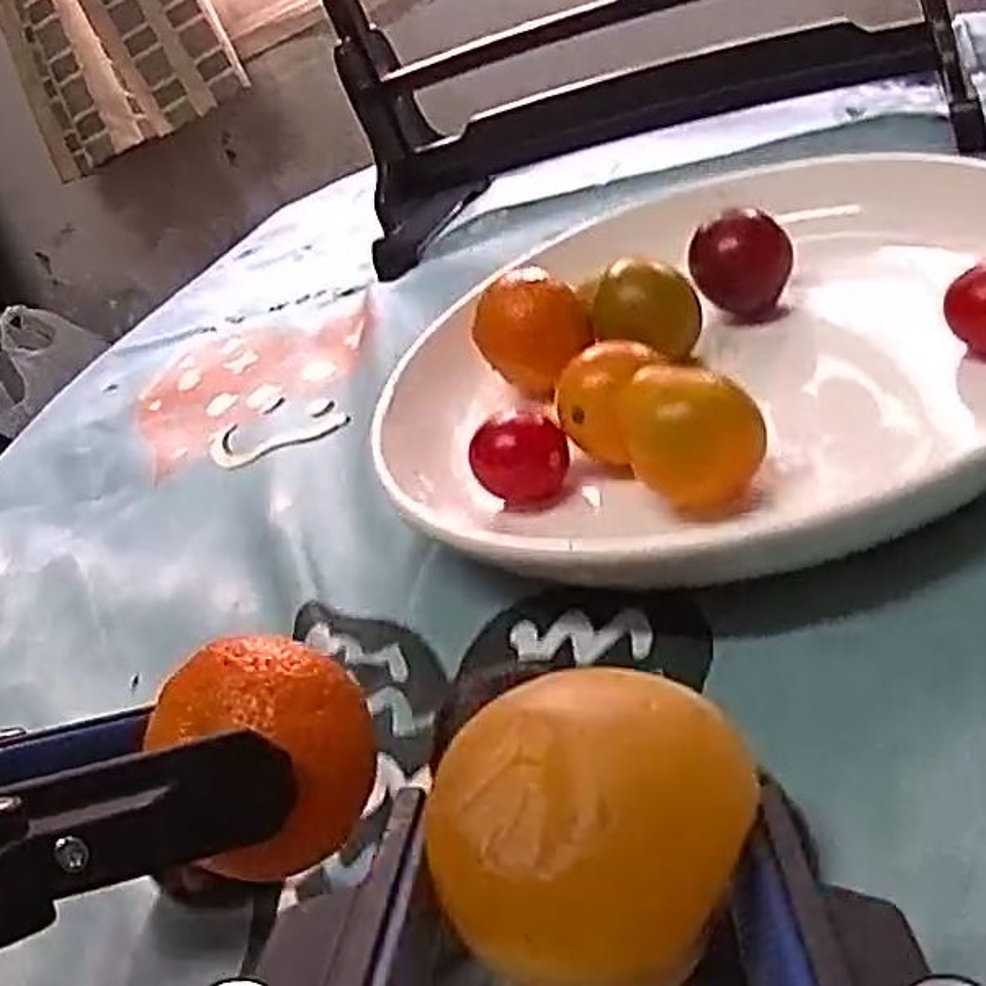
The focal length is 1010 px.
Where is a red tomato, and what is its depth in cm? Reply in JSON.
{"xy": [522, 458], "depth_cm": 30.0}
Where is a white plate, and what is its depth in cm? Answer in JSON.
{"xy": [895, 429], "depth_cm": 28.5}
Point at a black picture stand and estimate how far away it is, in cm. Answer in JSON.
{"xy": [430, 170], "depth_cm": 60.6}
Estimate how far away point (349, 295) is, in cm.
57.9
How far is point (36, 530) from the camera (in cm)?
46.6
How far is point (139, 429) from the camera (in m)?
0.506
